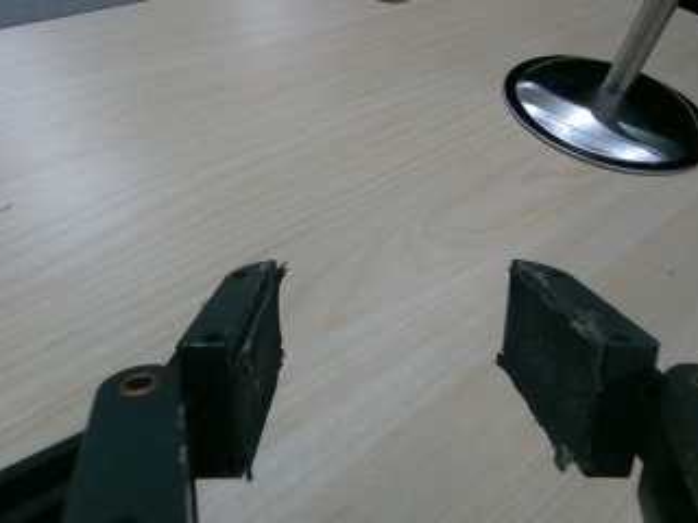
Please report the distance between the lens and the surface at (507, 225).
0.258 metres

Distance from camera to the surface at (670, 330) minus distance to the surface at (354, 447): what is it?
0.046 metres

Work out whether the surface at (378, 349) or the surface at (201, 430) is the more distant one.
the surface at (378, 349)

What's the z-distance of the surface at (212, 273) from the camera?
0.223 metres

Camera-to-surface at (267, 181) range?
0.266 metres

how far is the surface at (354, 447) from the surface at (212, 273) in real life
0.103 metres

